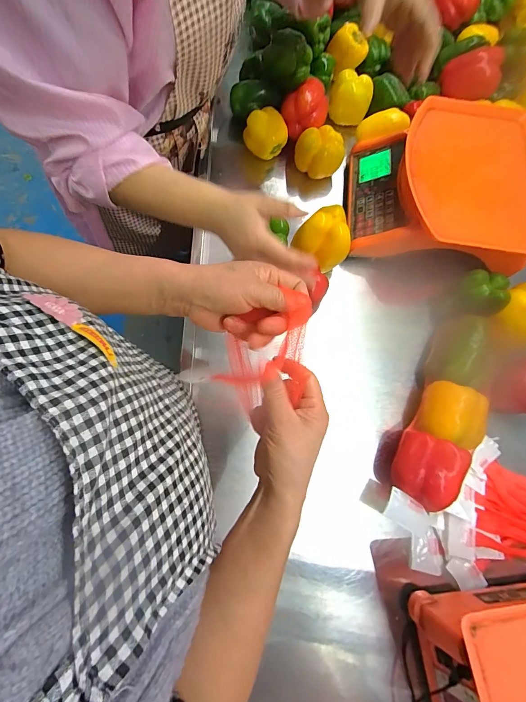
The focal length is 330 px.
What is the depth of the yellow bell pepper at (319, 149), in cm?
62.5
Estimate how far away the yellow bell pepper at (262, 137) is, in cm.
62.5
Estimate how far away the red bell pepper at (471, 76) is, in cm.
63.6
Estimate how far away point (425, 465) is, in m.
0.416
